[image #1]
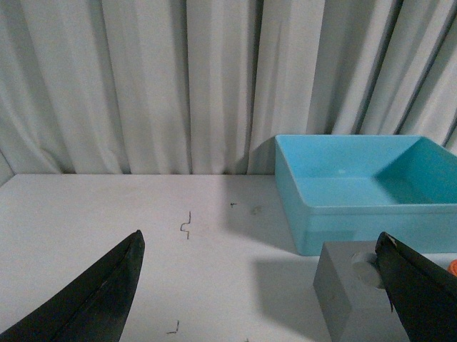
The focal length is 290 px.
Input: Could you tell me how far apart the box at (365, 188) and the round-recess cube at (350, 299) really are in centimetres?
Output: approx. 36.8 centimeters
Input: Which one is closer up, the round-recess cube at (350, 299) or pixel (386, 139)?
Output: the round-recess cube at (350, 299)
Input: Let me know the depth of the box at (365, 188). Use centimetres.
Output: approx. 59.3 centimeters
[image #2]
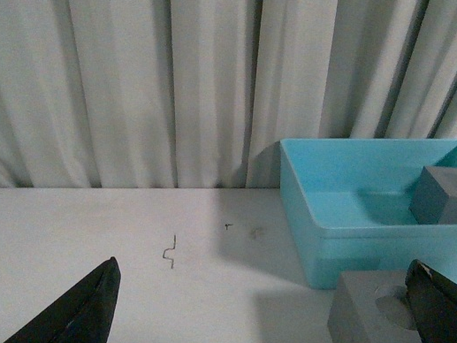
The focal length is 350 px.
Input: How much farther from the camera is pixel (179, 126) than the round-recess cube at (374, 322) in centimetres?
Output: approx. 26.9 centimeters
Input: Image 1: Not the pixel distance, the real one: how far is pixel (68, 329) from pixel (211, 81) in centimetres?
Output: approx. 48.8 centimeters
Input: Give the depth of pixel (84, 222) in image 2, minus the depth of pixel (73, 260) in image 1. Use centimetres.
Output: 11.5 centimeters
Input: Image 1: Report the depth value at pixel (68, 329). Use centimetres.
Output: approx. 6.1 centimeters
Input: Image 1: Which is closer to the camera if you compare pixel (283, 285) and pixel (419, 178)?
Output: pixel (283, 285)
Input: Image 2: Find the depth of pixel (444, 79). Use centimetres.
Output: approx. 54.1 centimeters
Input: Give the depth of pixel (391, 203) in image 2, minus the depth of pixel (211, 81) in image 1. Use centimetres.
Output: 9.6 centimeters
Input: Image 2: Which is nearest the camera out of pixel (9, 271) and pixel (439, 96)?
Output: pixel (9, 271)
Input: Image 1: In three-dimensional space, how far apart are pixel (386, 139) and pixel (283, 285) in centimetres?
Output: approx. 38.4 centimeters
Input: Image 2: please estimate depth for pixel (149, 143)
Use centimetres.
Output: approx. 58.2 centimeters
